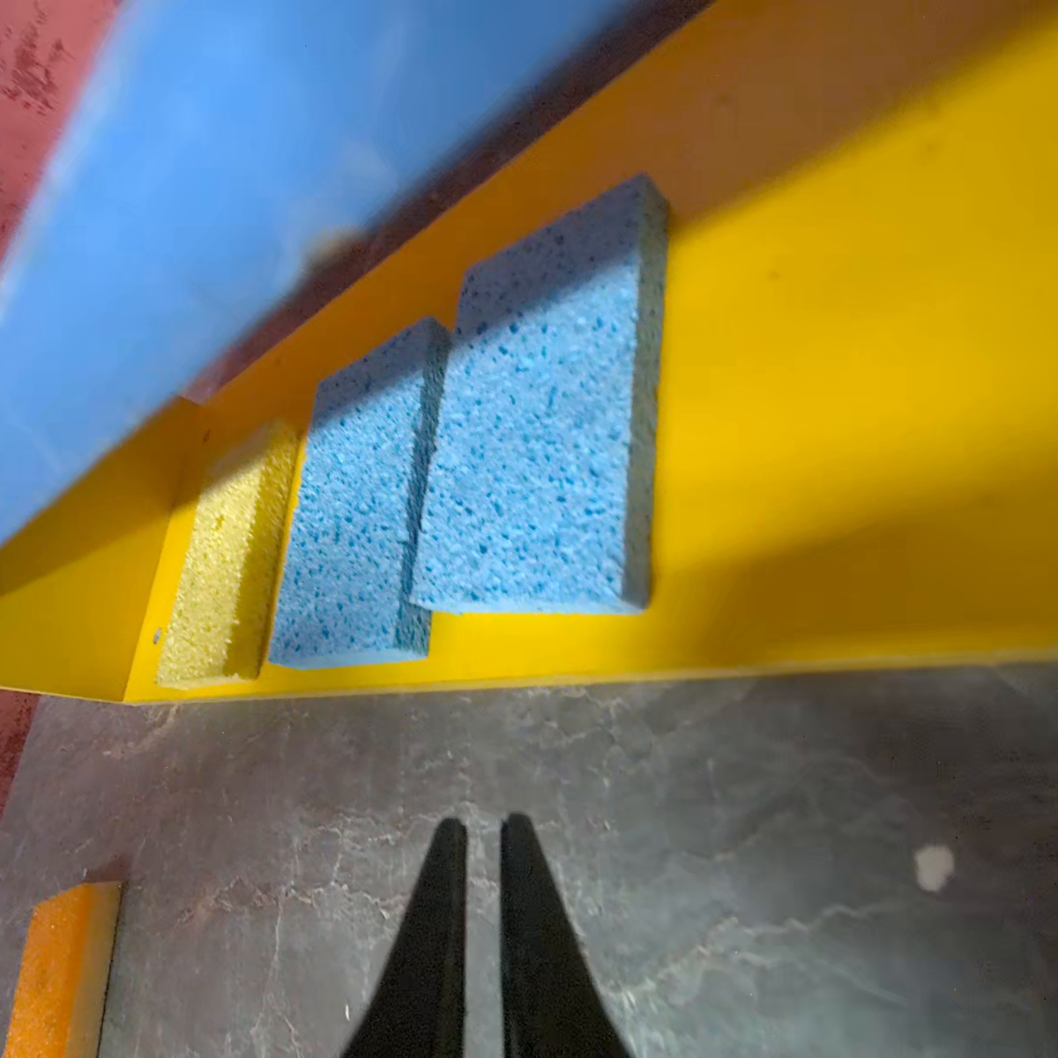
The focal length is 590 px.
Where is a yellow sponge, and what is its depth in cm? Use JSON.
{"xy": [222, 607], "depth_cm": 27.4}
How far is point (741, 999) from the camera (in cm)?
11.9
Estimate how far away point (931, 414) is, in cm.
11.7
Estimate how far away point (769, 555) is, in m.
0.13
